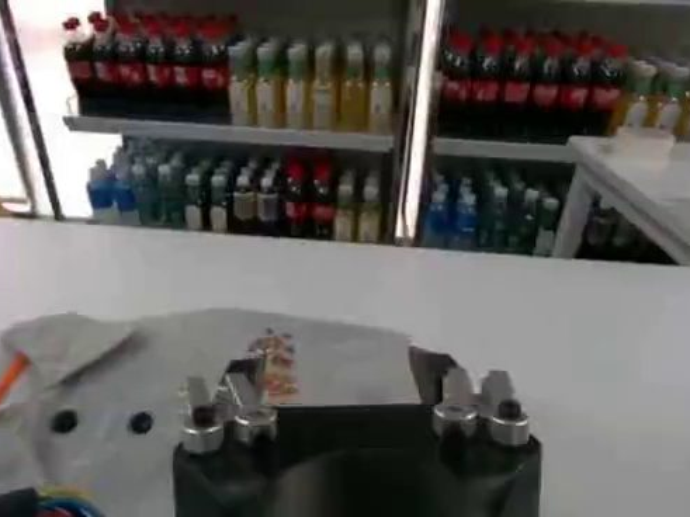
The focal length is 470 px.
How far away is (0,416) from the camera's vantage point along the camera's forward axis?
260mm

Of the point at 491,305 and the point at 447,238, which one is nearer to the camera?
the point at 491,305

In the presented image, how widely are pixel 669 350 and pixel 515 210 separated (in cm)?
94.8

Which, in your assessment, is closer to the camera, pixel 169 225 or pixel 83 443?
pixel 83 443

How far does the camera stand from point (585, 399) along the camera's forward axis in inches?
13.14

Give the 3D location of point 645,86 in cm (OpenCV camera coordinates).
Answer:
(71.2, -40.7, 112.3)

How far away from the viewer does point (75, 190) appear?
2.041 meters

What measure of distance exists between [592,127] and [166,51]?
1.085 metres

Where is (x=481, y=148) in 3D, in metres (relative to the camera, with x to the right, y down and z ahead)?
(0.341, -0.276, 1.182)

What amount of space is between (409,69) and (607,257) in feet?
2.508

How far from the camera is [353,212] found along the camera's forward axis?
4.289 feet

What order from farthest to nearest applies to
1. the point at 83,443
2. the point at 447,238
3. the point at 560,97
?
the point at 447,238 → the point at 560,97 → the point at 83,443

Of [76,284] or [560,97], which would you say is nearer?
[76,284]

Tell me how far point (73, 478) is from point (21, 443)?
35 mm

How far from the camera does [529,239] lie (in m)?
1.305

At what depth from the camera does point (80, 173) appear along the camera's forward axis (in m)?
2.001

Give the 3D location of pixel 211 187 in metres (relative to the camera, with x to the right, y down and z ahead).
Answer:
(-0.379, -0.200, 1.309)

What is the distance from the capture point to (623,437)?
306mm

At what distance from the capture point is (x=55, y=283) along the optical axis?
16.57 inches

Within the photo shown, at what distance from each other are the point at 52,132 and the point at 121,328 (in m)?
2.016

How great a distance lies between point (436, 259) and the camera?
0.500 m

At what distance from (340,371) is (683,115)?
48.70 inches

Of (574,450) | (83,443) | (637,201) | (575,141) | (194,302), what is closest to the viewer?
(83,443)
